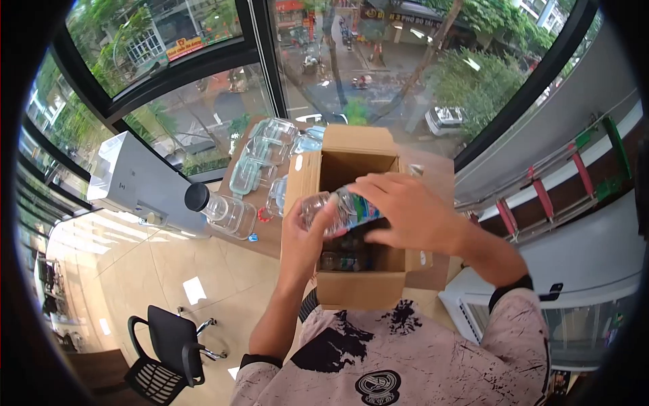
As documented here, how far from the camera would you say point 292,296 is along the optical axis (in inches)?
10.67

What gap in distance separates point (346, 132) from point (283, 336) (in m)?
0.436

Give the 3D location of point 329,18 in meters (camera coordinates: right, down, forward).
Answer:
(-0.112, -3.602, 3.326)

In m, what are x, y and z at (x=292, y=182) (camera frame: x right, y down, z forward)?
(-0.086, -0.011, 0.422)

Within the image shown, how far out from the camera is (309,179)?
414 mm

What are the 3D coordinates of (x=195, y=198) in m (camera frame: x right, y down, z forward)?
(-0.376, 0.028, 0.471)

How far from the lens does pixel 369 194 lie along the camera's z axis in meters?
0.255

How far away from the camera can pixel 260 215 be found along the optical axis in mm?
726

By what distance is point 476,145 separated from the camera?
968 mm

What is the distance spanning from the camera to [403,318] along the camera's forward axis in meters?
0.371

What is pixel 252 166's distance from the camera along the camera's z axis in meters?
0.766

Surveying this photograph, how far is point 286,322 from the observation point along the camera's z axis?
0.288 m

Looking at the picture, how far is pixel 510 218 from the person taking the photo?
885mm
